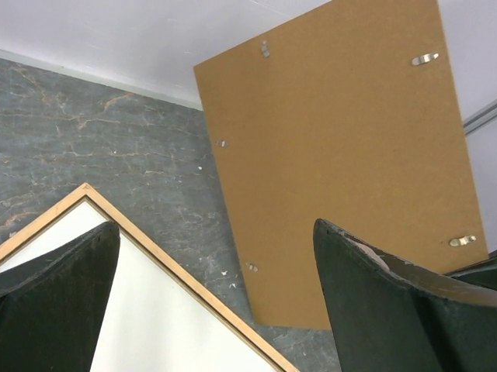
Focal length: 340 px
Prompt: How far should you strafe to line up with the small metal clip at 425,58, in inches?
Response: Right: 8.0 in

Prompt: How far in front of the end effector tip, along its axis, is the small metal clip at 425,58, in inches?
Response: 8.7 in

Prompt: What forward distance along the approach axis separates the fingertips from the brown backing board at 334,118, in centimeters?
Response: 22.8 cm

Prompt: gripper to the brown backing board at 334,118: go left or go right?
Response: Right

